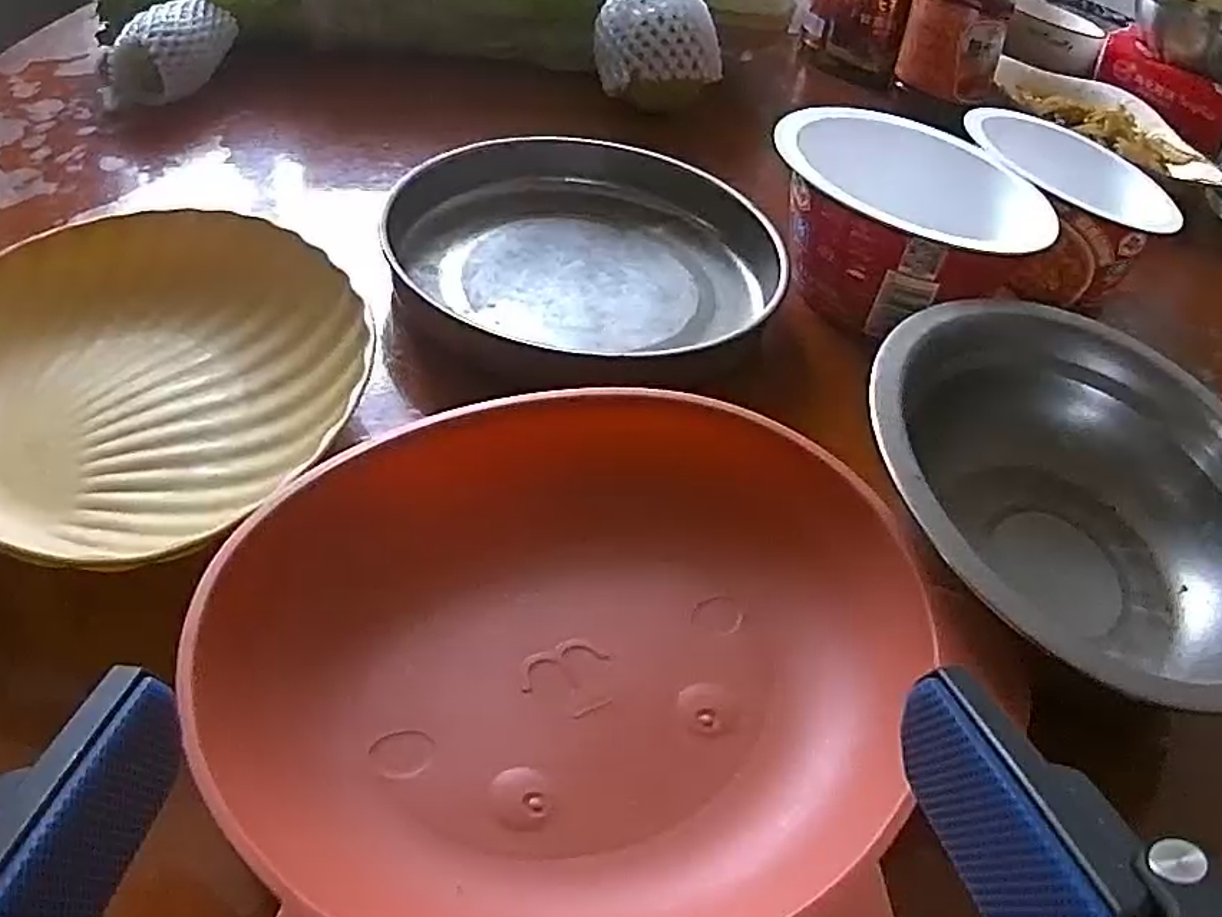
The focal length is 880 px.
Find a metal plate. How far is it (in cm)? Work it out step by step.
Location: (568, 256)
Opposite edges: (389, 259), (785, 259)
Span in the image = 785 - 389 = 396 px
Actual span ≈ 13.8 cm
Depth = focal length · actual span / span in the image = 880 · 13.8 / 396 = 30.7 cm
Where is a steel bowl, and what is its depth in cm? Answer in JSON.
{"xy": [1095, 495], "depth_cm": 24.1}
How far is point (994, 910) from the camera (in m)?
0.079
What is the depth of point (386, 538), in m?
0.193
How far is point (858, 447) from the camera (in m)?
0.255
